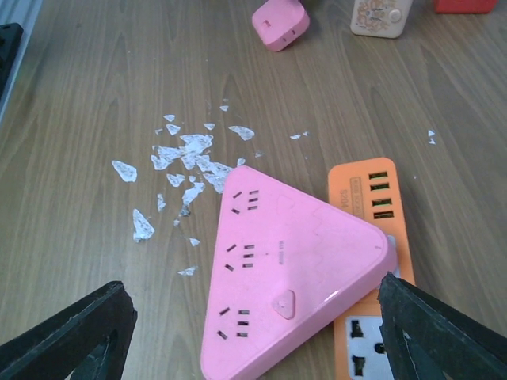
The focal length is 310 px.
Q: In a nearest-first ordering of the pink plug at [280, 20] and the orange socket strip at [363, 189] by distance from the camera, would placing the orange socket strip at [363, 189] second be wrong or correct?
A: wrong
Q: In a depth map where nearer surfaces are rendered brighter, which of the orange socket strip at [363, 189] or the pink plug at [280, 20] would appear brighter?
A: the orange socket strip
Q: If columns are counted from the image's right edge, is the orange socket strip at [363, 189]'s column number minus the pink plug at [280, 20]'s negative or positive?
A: negative
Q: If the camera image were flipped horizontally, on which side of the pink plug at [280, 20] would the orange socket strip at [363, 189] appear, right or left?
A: left
